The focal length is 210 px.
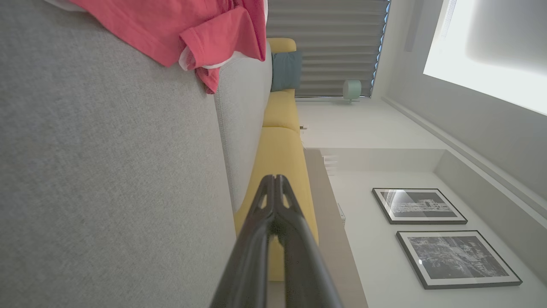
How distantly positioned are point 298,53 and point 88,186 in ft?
9.50

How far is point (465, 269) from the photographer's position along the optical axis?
48.65 inches

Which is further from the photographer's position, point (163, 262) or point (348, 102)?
point (348, 102)

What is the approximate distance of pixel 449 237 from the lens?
1.45 m

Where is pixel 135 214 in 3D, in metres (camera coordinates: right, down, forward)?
(-0.122, 0.046, 0.181)

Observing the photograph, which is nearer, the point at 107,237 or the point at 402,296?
the point at 107,237

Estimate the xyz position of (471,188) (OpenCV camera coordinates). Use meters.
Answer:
(1.726, 0.224, 1.753)

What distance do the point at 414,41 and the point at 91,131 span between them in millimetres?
3968

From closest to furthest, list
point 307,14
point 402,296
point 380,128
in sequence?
1. point 402,296
2. point 380,128
3. point 307,14

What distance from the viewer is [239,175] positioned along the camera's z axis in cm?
77.2

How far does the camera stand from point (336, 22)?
10.370 feet

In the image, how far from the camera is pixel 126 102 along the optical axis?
0.17 m

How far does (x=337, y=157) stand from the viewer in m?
2.15

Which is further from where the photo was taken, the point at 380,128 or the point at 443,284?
the point at 380,128

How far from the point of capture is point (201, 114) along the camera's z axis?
32.4 cm

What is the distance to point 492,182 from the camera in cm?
159.5

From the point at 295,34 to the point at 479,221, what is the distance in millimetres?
3275

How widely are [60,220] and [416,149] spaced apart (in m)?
2.54

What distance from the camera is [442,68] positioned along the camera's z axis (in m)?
2.51

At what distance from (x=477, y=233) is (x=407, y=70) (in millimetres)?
2579

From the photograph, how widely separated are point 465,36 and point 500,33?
1.405ft

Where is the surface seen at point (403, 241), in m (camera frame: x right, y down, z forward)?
(0.909, 0.549, 1.433)

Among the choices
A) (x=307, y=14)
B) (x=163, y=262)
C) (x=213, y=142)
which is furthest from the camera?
(x=307, y=14)
